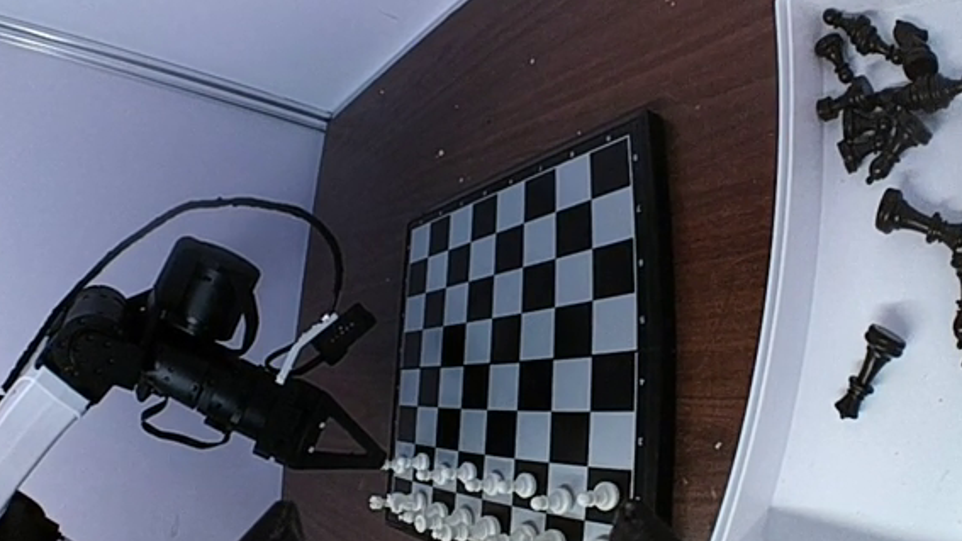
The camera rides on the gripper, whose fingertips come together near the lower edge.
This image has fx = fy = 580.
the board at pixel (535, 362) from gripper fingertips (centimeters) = 27
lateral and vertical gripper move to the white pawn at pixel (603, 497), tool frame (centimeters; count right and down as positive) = 8, 16
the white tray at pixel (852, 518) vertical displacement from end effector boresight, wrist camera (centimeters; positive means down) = 10
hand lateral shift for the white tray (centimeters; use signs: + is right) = 17
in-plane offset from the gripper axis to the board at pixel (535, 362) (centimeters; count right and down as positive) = 5, 13
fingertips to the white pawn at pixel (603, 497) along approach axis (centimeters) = 13
